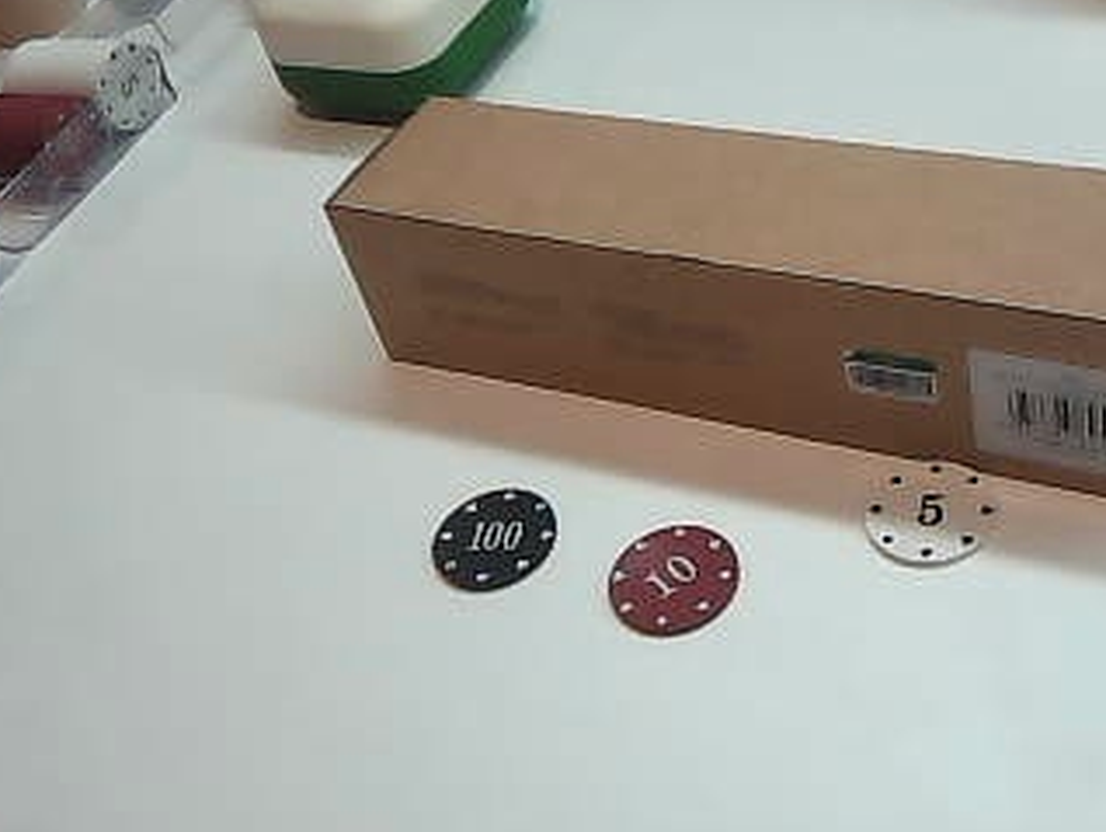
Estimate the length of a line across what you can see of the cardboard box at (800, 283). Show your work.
Physical size: about 9.0 cm
Edge pixels: (785, 433), (816, 142)
Size in the image = sqrt((816 - 785)^2 + (433 - 142)^2) = 293 px
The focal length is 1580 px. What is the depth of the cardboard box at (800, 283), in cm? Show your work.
Distance from the camera = focal length * physical size / size in the image = 1580 * 9.0 / 293 = 48.5 cm
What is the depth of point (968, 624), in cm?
42.9
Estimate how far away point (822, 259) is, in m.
0.45
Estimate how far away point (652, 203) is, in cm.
48.2
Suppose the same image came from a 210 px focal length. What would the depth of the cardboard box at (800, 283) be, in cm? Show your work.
Distance from the camera = focal length * physical size / size in the image = 210 * 9.0 / 293 = 6.5 cm
